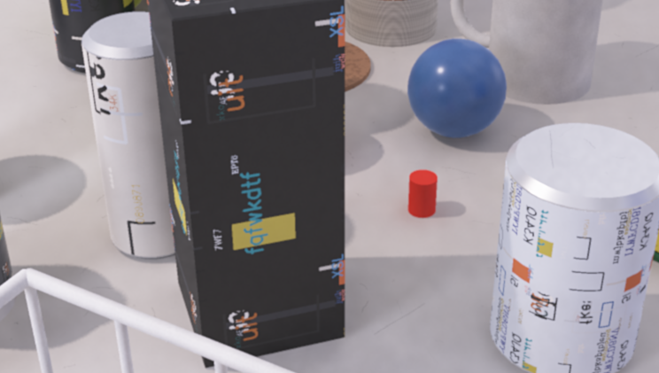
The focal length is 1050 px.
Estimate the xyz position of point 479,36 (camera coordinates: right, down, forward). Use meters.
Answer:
(0.114, -0.114, 0.794)

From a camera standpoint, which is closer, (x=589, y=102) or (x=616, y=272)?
(x=616, y=272)

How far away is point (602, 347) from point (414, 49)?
1.271ft

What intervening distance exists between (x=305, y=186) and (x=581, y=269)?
0.132 meters

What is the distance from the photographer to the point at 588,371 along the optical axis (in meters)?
0.508

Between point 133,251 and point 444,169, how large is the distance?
0.211 metres

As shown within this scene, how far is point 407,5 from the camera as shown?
820 millimetres

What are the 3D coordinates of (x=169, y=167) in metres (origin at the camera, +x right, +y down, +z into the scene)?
(-0.080, -0.009, 0.526)

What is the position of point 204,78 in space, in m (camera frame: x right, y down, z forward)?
(-0.053, -0.046, 0.442)

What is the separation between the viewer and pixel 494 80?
682mm

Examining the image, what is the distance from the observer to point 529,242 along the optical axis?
0.481m

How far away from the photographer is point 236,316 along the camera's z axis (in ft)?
1.692

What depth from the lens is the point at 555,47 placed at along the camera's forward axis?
73.2 cm

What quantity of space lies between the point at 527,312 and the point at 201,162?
17.1 centimetres

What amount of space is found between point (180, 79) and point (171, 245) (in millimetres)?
180

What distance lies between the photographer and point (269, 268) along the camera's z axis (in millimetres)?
506

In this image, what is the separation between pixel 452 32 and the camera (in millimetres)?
861

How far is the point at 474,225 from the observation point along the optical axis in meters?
0.630

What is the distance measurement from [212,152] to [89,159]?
0.258m
